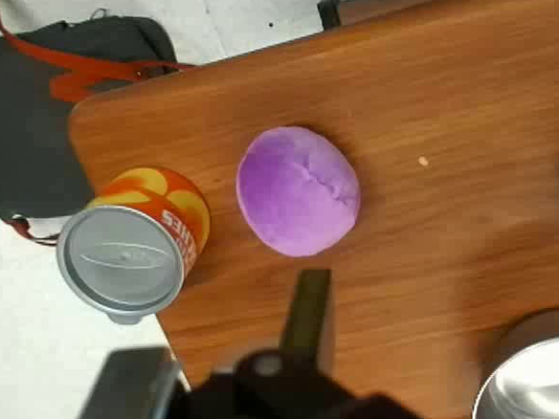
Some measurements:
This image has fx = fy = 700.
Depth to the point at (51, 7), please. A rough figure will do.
around 45 in

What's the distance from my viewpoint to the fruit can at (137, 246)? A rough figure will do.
around 15 in

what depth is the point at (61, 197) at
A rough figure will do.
around 47 in

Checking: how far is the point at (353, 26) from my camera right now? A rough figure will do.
around 15 in

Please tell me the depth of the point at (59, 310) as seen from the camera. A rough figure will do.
around 55 in

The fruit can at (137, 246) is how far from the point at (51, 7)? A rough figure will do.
around 34 in

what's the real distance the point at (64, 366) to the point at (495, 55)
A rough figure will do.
around 50 in

